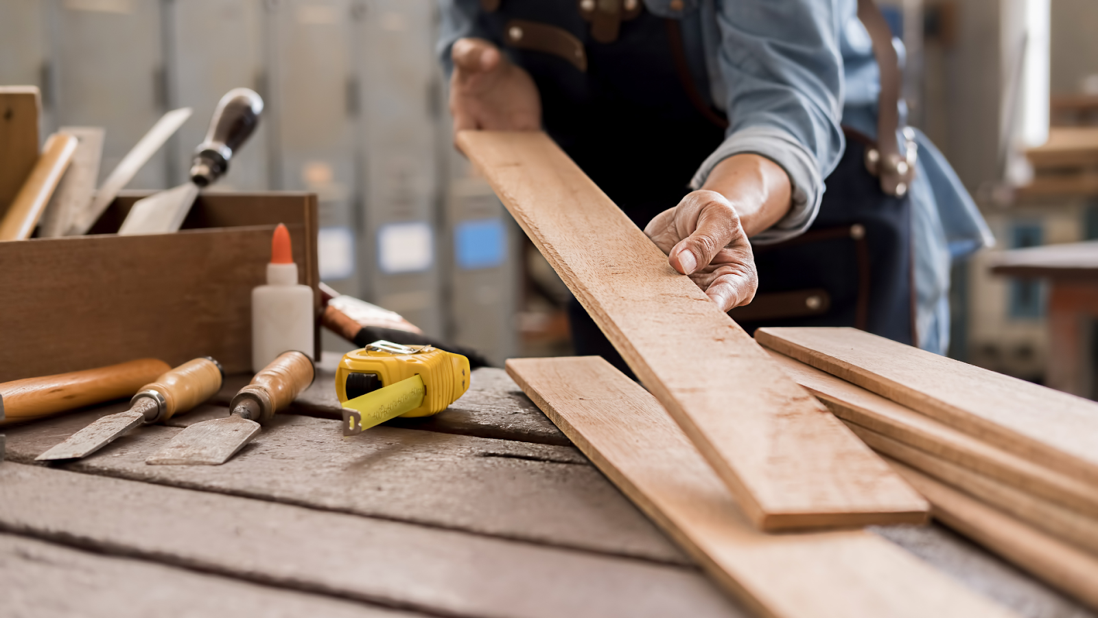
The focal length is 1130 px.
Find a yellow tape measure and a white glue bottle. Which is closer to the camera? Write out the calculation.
Yellow tape measure: at (398, 383), depth: about 81.8 cm
White glue bottle: at (281, 308), depth: about 103.2 cm
Comparison: 81.8 < 103.2
Closer to the camera: yellow tape measure
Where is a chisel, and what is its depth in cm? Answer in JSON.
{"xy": [147, 407], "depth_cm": 82.8}
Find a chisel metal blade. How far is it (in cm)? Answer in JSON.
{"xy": [206, 442], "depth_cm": 77.6}
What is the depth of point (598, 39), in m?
1.159
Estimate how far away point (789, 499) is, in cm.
60.5
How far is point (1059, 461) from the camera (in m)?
0.610
